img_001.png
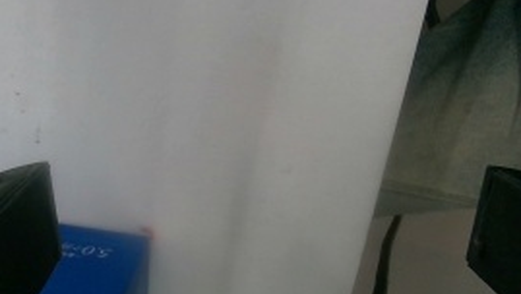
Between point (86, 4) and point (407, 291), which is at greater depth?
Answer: point (407, 291)
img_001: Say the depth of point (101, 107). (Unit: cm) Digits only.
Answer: 25.3
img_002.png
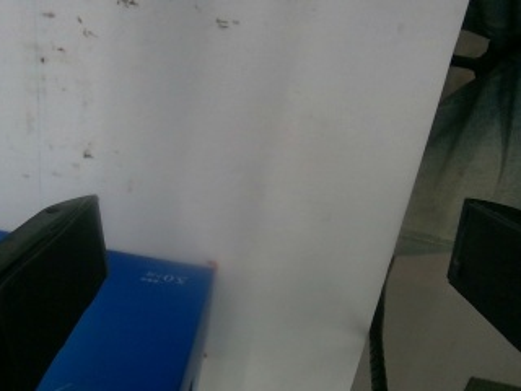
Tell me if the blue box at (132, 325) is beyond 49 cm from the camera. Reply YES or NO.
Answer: NO.
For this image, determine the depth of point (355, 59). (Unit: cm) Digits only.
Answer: 25.3
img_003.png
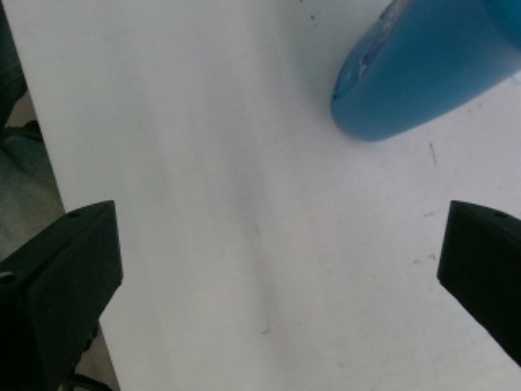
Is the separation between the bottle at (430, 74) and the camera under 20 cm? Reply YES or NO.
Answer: YES.
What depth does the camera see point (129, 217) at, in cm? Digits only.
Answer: 22.1
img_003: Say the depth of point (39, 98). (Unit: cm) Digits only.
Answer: 21.8
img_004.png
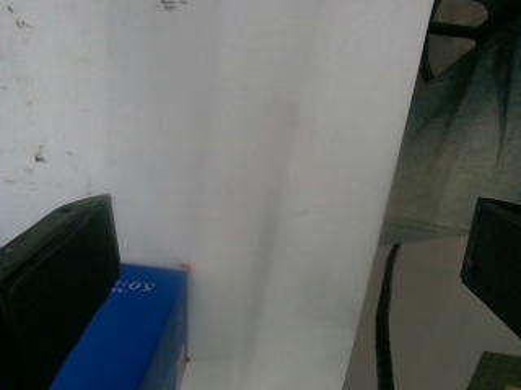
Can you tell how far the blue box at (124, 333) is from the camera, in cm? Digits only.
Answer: 21.2
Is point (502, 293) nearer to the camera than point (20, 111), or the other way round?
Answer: point (502, 293)
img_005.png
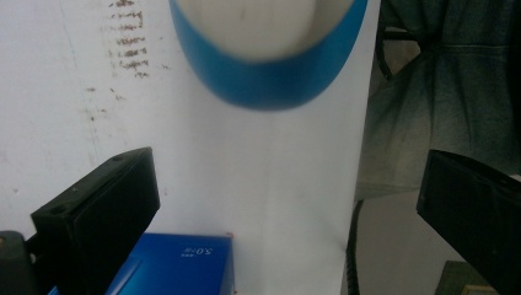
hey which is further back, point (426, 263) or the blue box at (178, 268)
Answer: point (426, 263)
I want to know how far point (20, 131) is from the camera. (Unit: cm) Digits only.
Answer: 29.8
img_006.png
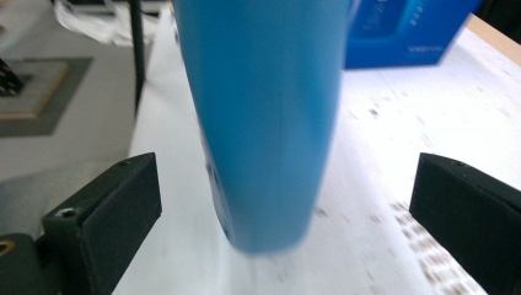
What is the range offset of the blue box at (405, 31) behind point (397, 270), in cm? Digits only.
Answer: 12.7
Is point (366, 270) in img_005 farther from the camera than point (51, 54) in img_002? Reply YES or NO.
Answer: YES.
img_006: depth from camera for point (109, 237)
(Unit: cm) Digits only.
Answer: 6.5
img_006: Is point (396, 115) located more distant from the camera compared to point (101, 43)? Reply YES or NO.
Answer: NO.
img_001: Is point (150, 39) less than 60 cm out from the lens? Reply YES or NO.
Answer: YES.
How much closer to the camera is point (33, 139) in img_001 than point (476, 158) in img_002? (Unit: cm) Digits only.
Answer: 14.1
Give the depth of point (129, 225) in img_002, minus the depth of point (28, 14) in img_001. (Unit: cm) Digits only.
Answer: 5.6
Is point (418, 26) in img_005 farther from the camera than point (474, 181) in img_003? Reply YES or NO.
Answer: YES.
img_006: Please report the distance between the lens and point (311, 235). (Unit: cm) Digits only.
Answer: 20.4
